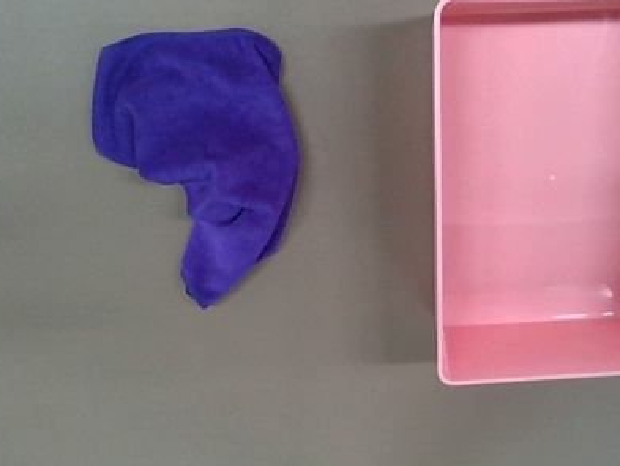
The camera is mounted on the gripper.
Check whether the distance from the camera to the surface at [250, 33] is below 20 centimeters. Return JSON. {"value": false}
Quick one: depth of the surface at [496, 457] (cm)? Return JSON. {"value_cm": 67.1}
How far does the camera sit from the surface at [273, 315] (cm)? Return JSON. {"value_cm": 63.8}
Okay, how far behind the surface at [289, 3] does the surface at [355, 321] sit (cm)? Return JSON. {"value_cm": 8.3}
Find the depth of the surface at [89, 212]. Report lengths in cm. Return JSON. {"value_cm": 62.0}
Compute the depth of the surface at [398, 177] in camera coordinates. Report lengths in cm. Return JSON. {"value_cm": 58.4}
